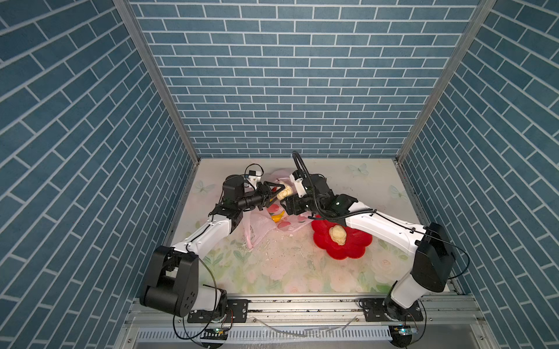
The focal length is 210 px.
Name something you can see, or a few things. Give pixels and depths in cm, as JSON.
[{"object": "aluminium base rail", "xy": [247, 322], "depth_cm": 73.1}]
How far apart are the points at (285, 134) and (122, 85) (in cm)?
69.1
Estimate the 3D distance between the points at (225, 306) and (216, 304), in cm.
6.2
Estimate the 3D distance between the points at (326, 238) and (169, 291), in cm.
63.2
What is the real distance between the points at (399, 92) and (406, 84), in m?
0.040
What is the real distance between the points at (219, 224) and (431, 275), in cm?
51.0
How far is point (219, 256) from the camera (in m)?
0.879
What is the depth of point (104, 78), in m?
0.651
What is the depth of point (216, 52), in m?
0.835
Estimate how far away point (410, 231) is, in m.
0.479
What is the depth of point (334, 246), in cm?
90.1
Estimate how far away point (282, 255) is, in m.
0.882
